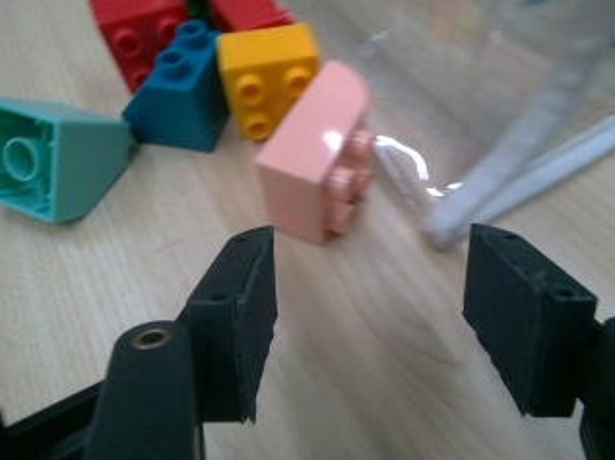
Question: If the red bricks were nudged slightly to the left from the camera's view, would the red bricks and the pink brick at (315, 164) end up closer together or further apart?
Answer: further apart

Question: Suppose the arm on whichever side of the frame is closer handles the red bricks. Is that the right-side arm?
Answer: no

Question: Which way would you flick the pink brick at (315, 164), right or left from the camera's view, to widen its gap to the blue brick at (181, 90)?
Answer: right

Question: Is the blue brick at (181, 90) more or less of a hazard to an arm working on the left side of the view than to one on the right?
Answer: more

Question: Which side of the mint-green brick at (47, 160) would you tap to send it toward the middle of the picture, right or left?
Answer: left

